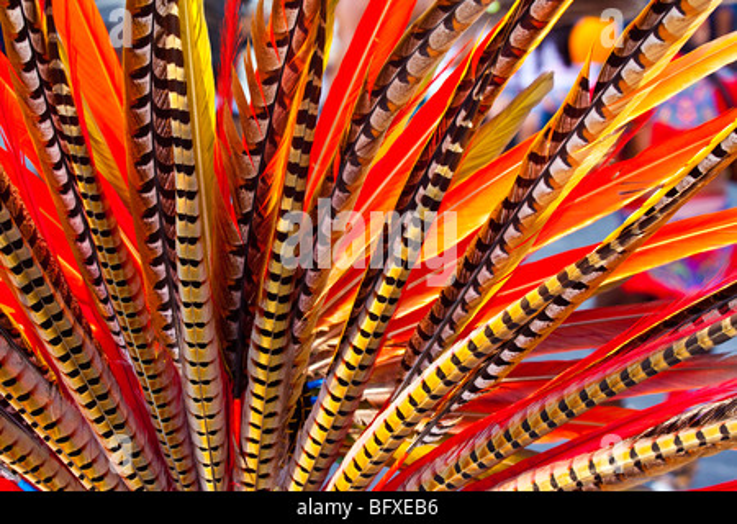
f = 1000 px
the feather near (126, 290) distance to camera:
90.3 cm
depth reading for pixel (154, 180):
85.9 cm
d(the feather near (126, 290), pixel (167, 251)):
5.4 cm
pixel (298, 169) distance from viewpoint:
84.8 cm
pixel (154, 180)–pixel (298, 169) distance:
12.6 cm
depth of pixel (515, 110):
100.3 cm
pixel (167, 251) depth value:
89.3 cm
